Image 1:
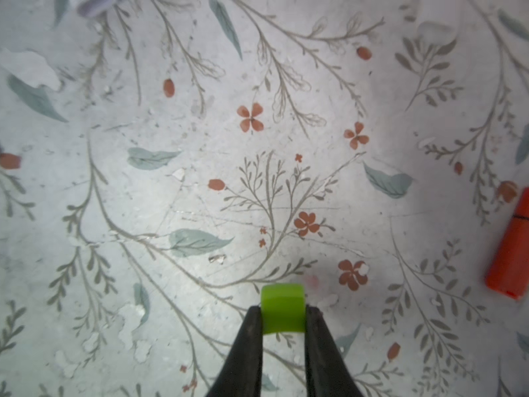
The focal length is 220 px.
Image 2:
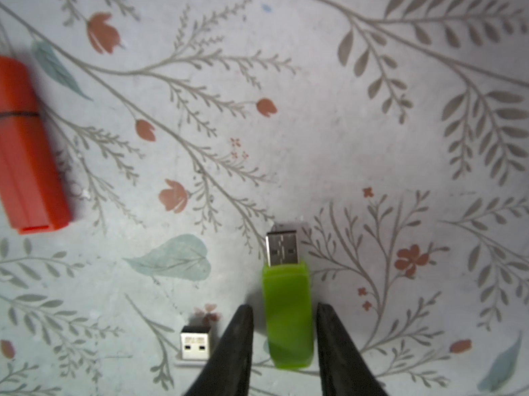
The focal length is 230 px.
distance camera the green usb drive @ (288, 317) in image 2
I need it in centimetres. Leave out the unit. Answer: 8.8
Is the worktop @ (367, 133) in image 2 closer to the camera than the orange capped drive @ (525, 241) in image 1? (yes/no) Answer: Yes
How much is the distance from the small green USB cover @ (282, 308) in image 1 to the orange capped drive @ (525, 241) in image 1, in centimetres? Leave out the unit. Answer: 13.1
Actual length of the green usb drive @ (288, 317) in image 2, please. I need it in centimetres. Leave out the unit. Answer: 5.5
